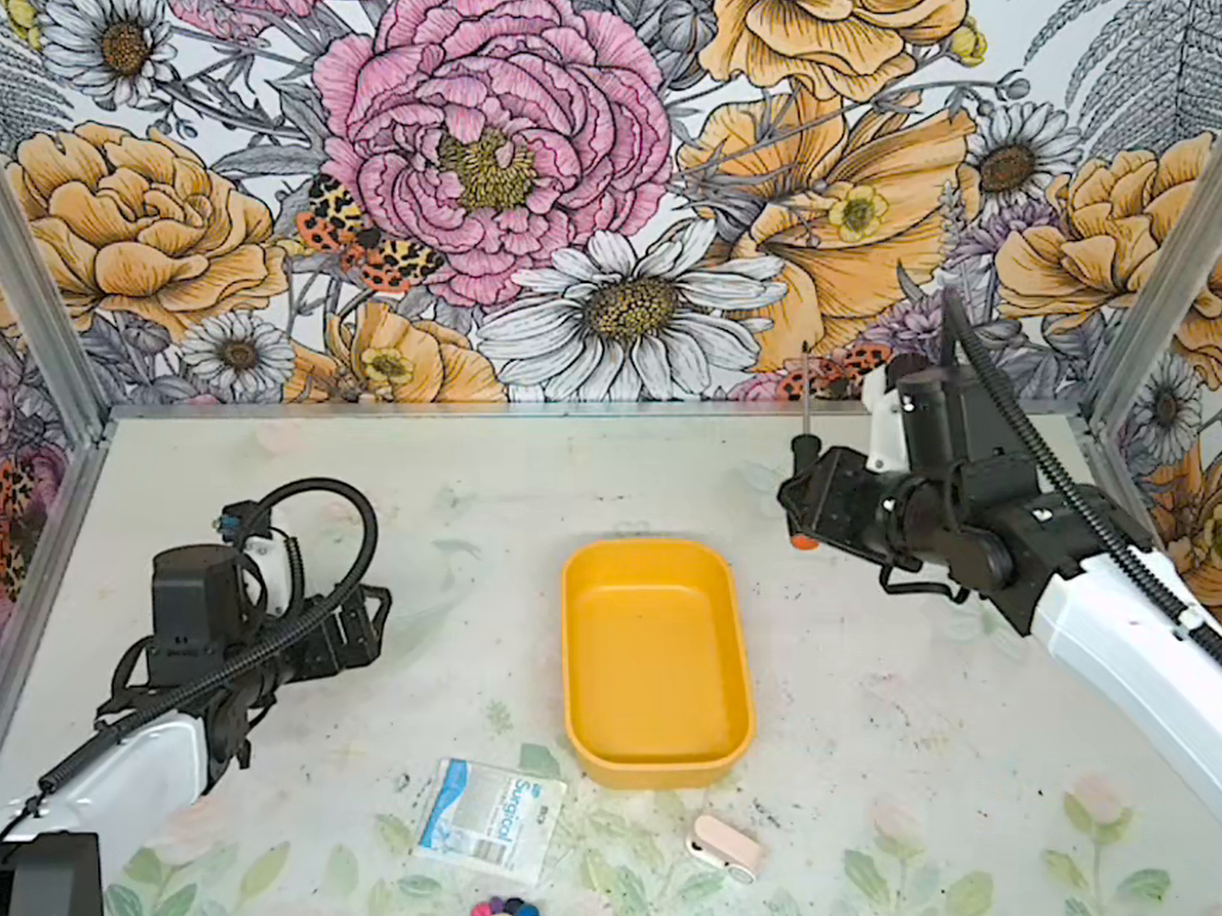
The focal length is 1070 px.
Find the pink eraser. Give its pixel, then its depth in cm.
(731, 849), 87.8 cm
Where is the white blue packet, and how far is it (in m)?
(490, 819), 0.914 m
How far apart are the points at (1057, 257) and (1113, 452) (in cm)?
27.3
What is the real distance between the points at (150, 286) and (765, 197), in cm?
65.7
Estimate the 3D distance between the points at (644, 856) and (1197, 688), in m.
0.510
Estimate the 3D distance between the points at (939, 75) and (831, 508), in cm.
48.6
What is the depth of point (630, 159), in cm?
103.7
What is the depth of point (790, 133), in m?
1.016
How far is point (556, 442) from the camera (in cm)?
121.7
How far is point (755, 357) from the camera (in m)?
1.220
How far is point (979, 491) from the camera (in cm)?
62.6
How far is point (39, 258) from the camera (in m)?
1.111
